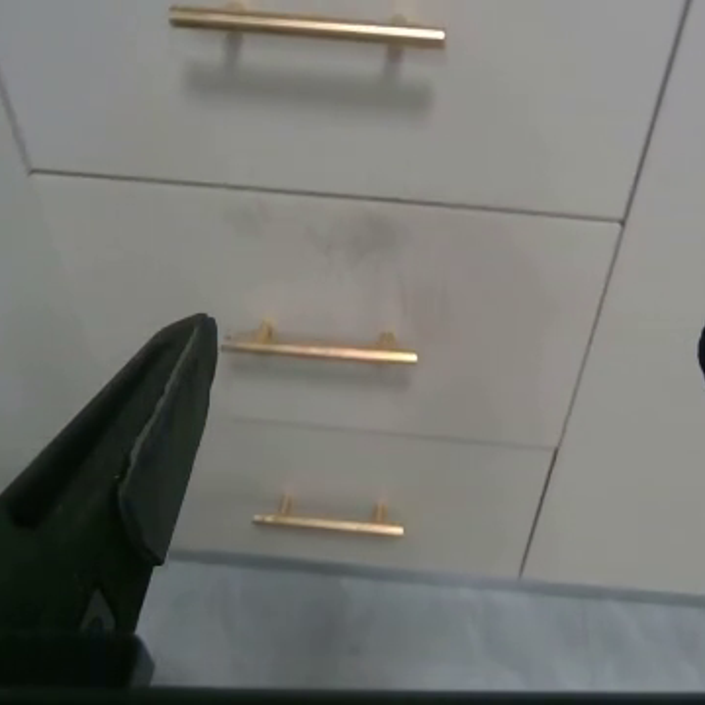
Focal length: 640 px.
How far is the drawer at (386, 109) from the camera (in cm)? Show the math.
Actual size: about 39.7 cm
Edge pixels: (14, 109), (651, 109)
Size in the image = 651 - 14 = 637 px
Depth = focal length * actual size / size in the image = 640 * 39.7 / 637 = 39.9 cm
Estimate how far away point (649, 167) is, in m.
0.422
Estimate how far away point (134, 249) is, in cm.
47.2
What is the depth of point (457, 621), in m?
0.771
